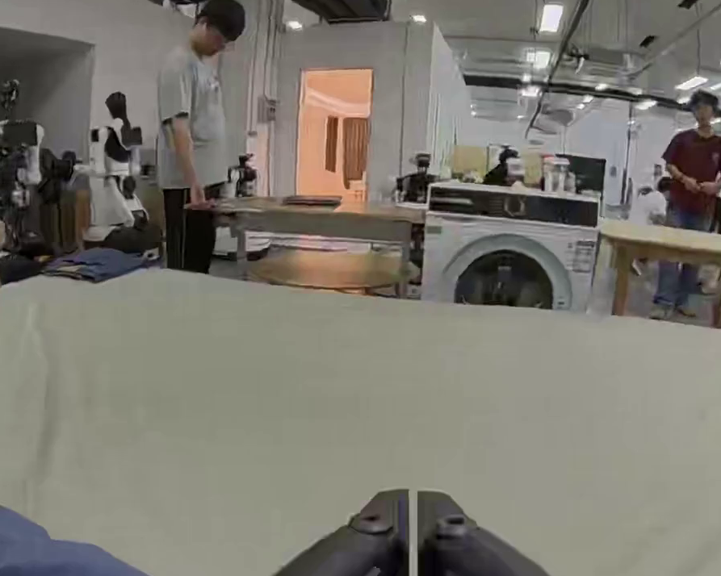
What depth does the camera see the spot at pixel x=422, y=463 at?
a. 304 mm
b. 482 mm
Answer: b
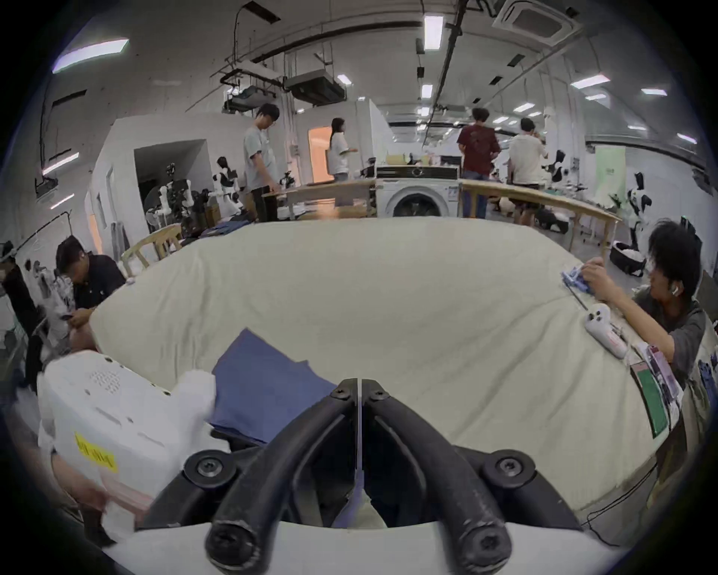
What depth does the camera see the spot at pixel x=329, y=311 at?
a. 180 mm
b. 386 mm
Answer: b
